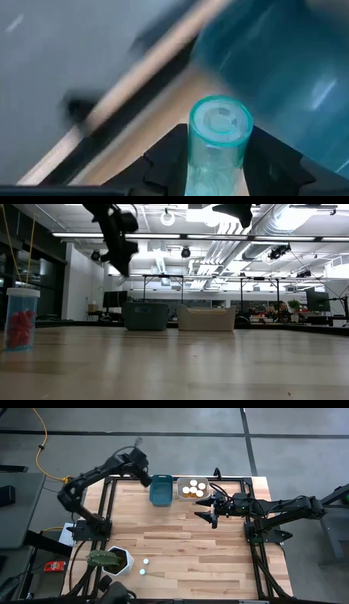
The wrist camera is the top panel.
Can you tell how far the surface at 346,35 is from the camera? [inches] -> About 9.9 inches
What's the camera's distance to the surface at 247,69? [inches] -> About 10.8 inches
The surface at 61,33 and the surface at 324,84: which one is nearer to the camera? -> The surface at 324,84
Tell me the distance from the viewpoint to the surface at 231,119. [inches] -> About 3.5 inches
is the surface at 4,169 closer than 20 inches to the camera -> Nope
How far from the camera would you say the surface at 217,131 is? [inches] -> About 3.4 inches
